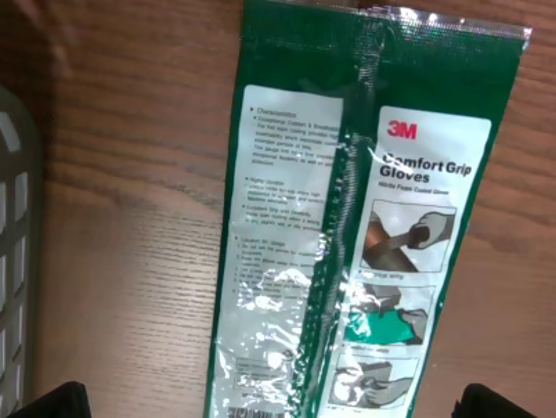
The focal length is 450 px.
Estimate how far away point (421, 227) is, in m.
0.25
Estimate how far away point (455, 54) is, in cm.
22.3
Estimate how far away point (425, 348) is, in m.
0.28
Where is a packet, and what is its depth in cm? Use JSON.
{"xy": [374, 85], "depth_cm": 22.5}
